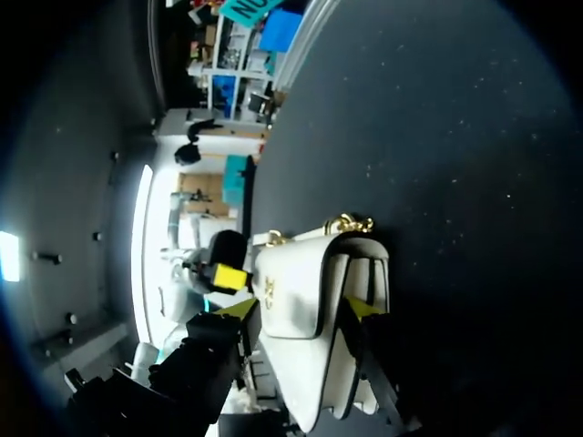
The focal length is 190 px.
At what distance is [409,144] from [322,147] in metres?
0.12

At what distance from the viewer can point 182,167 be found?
9.388 ft

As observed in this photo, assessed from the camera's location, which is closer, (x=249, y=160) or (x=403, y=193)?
(x=403, y=193)

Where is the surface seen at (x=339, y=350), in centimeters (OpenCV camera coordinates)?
(2.1, 6.8, 8.9)

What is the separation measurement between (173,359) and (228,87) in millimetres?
3348

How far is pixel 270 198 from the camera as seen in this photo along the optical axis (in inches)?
17.44

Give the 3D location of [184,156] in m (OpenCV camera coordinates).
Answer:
(-1.825, -1.102, 2.477)

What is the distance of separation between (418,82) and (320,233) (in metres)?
0.15

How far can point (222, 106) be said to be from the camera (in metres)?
2.92

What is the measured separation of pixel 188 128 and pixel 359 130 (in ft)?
12.60

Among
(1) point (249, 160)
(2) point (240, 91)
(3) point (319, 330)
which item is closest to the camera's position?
(3) point (319, 330)

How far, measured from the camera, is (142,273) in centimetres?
230.5

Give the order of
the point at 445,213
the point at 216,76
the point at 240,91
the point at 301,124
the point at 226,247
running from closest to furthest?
the point at 445,213 → the point at 301,124 → the point at 226,247 → the point at 216,76 → the point at 240,91

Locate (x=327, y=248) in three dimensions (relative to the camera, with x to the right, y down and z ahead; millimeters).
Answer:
(13, 12, 99)

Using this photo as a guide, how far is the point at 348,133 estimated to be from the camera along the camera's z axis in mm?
149

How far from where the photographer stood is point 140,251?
2325 millimetres

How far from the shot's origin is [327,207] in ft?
0.60

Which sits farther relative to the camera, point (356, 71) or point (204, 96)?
point (204, 96)

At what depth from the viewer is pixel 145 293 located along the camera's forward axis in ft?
7.40

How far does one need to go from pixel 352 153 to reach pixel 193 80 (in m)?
4.00

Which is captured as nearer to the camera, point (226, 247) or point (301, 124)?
point (301, 124)

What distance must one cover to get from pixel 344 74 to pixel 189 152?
312.4 centimetres

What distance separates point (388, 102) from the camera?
0.10m
